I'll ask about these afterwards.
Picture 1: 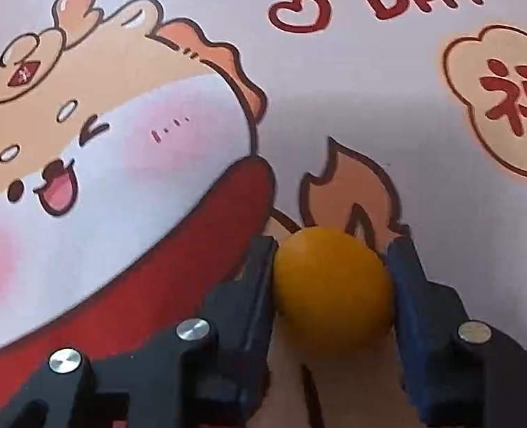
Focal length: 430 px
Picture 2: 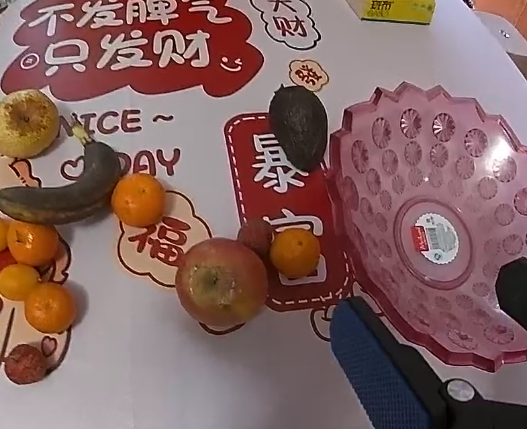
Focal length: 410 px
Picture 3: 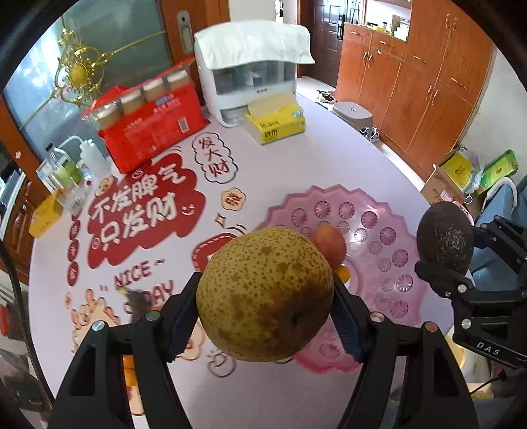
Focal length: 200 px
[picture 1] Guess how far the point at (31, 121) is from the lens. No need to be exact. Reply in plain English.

That's 165 millimetres.

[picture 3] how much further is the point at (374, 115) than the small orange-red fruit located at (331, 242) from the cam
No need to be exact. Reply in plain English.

1264 millimetres, approximately.

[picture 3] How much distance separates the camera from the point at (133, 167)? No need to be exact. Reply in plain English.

454 millimetres or so.

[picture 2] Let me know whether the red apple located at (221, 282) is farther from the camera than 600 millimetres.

No

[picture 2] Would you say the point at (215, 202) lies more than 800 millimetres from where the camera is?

No

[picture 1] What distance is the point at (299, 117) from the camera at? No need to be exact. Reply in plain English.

155 millimetres or so.

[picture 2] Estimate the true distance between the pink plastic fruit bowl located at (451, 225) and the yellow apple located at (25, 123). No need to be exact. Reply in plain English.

approx 425 millimetres

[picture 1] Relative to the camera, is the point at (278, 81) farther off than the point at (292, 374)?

Yes

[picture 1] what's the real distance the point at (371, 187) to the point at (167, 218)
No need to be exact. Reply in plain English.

Around 69 millimetres, point to point.

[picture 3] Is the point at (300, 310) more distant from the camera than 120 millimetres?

No

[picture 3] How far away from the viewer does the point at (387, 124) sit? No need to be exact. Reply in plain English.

Roughly 1445 millimetres from the viewpoint.

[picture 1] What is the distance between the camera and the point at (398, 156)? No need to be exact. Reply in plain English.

I'd say 145 millimetres.

